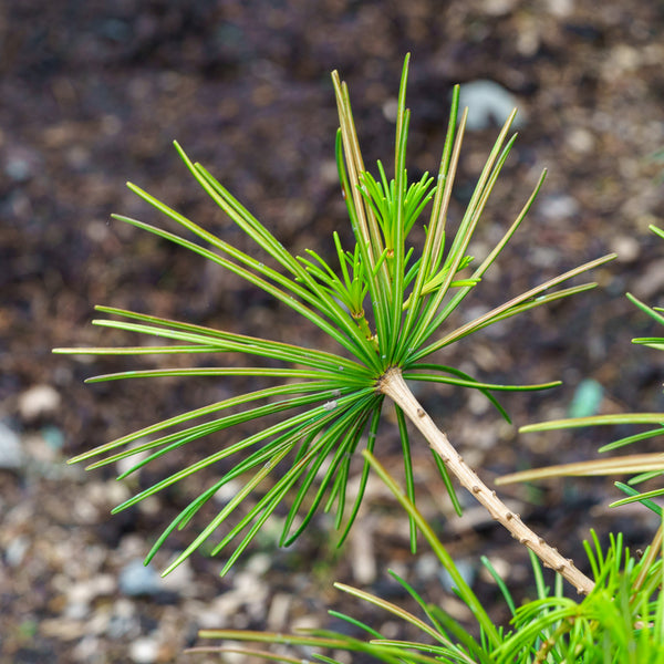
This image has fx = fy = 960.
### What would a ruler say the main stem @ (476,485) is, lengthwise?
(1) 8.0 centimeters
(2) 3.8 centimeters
(1)

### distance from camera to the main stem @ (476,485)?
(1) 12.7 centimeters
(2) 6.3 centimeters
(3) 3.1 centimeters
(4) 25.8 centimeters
(4)

